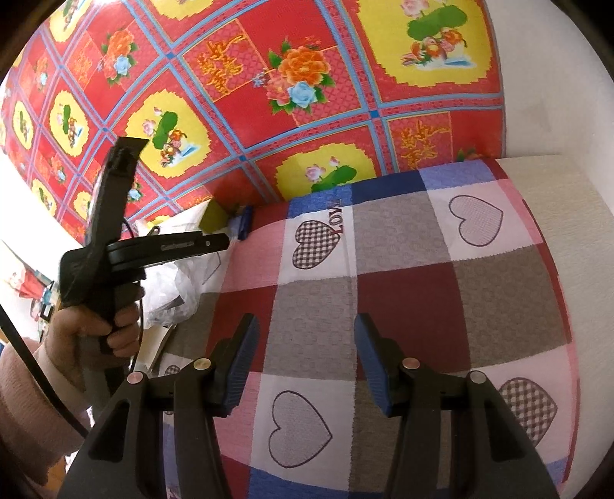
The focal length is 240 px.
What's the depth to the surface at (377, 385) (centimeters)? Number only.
7.8

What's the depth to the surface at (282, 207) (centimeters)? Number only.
26.6

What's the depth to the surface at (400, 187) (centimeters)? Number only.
20.6

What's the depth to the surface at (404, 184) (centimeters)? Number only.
20.6

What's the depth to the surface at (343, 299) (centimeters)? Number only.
16.9

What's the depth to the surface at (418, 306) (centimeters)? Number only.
14.2

